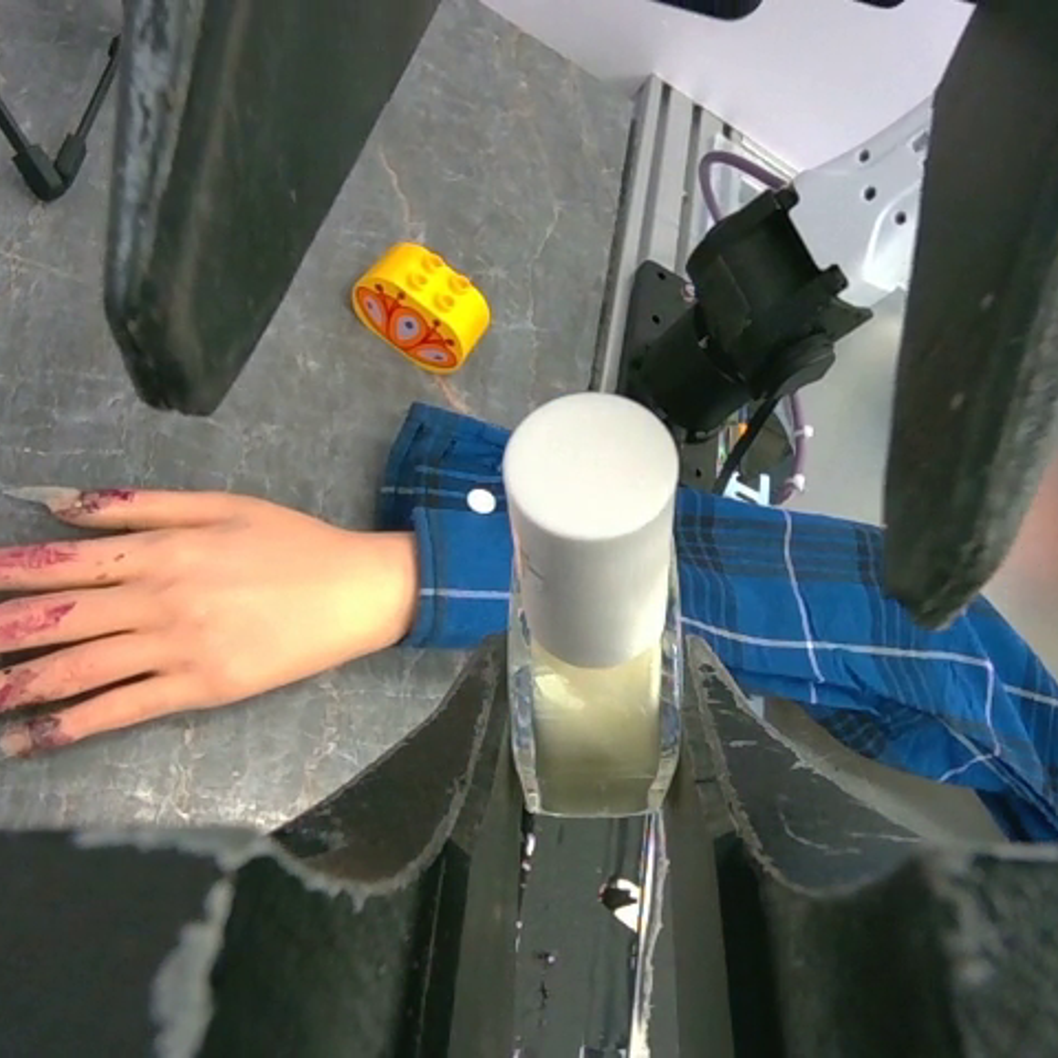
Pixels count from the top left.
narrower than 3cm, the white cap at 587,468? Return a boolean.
True
